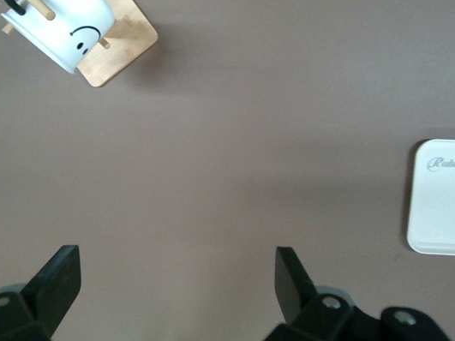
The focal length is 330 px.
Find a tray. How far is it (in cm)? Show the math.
Location: (441, 195)
Edges: (437, 139), (437, 254)
Apparent size = 254 - 139 = 115 px
Real size ~ 22.5 cm
Depth = focal length * real size / apparent size = 330 * 22.5 / 115 = 64.6 cm
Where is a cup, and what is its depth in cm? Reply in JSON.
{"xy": [63, 11], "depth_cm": 34.6}
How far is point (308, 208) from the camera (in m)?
0.645
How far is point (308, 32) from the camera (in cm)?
61.1
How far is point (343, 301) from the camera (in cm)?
10.4
